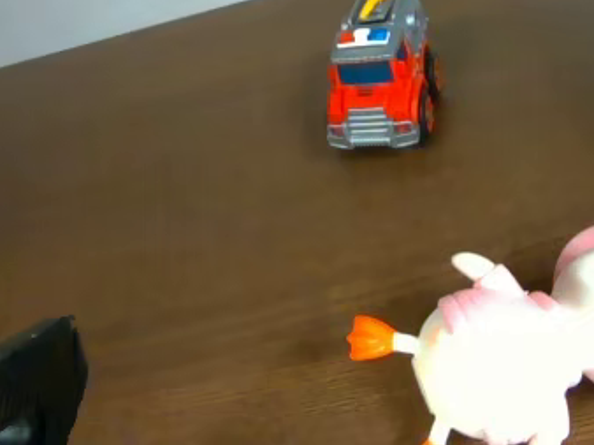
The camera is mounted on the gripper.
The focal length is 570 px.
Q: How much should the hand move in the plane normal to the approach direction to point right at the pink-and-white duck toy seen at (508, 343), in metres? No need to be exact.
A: Right: 0.05 meters, down: 0.07 meters.
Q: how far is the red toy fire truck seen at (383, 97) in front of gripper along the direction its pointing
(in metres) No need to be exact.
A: Roughly 0.23 meters.
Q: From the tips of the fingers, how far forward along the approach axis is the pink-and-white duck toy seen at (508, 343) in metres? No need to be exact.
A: Roughly 0.07 meters.
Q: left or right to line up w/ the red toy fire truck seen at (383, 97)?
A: Right.
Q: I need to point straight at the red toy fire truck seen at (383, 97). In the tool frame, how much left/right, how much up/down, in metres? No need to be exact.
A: Right: 0.02 meters, down: 0.05 meters.
